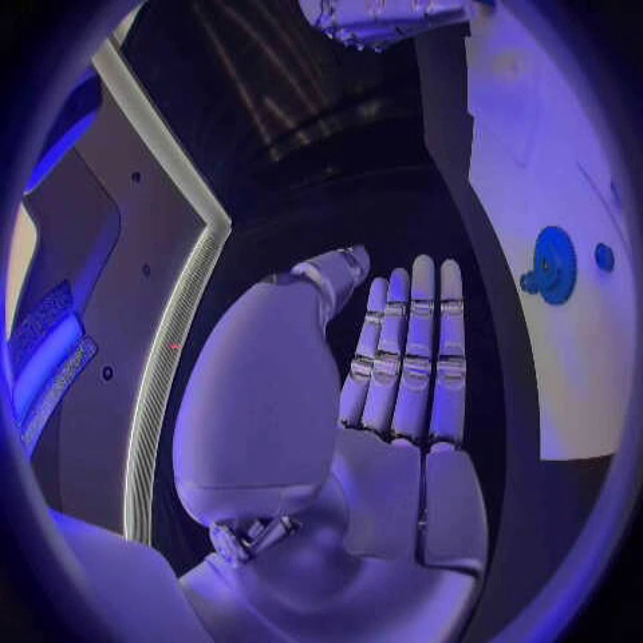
pixel <178, 223> camera depth = 45 inches
pixel <204, 276> camera depth = 54 inches
pixel <164, 275> camera depth = 42 inches
